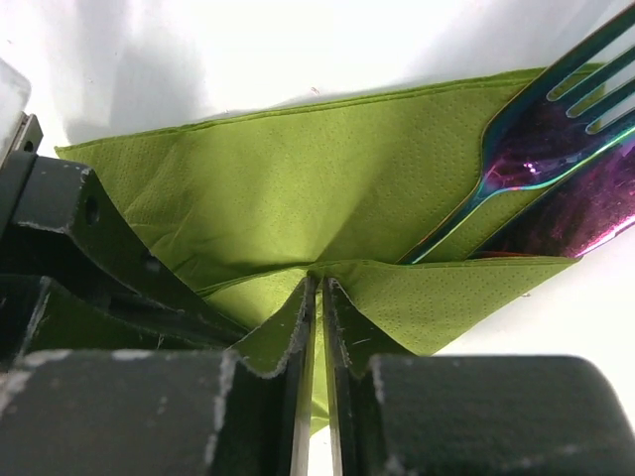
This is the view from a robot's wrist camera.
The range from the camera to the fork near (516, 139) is 0.098 m.
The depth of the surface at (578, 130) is 0.092 m.
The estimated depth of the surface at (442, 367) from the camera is 0.034 m.
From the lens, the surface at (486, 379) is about 0.033 m away.
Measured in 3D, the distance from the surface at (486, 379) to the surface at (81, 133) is 0.183 m.
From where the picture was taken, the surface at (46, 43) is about 0.144 m away.
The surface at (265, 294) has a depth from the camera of 0.162 m.
